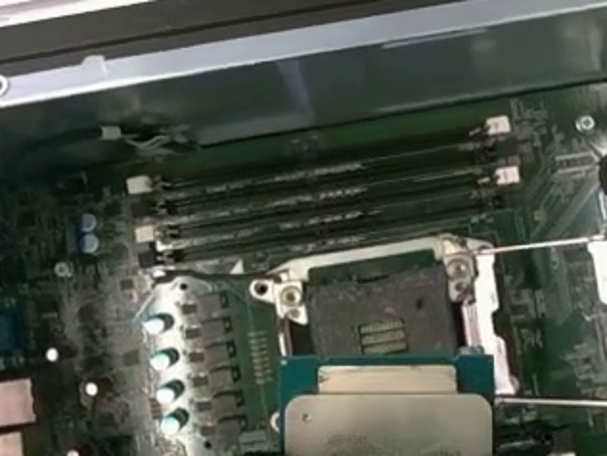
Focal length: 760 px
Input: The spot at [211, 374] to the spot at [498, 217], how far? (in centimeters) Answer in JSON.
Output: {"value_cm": 13.5}
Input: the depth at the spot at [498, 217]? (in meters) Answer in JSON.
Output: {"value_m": 0.315}
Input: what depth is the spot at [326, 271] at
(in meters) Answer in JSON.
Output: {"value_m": 0.318}
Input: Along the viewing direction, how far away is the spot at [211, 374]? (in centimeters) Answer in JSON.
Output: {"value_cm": 31.5}
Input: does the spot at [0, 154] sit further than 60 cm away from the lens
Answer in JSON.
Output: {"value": false}
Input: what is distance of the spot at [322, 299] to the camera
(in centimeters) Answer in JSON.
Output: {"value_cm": 31.6}
